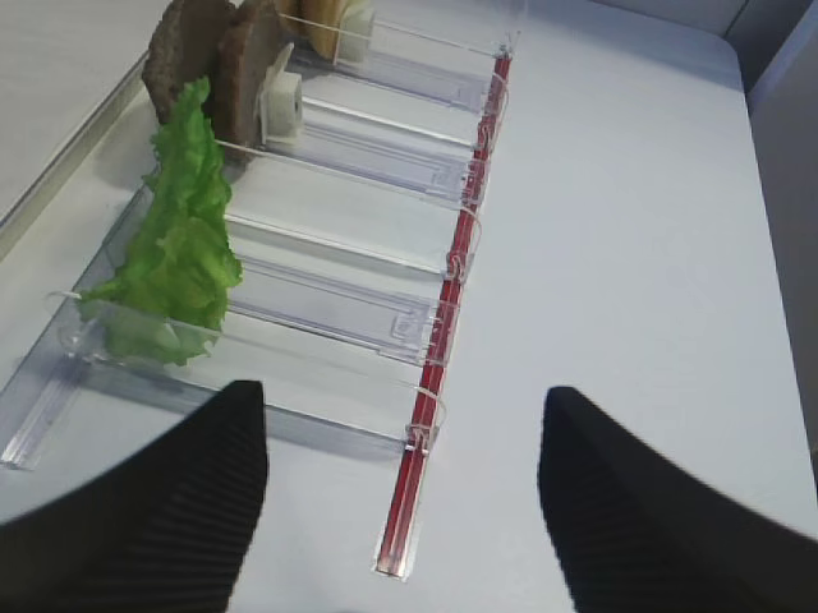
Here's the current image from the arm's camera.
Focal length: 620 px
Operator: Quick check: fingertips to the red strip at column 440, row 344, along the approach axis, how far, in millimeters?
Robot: 193
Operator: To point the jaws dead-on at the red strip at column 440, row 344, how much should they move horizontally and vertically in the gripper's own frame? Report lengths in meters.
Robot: right by 0.016 / down by 0.082
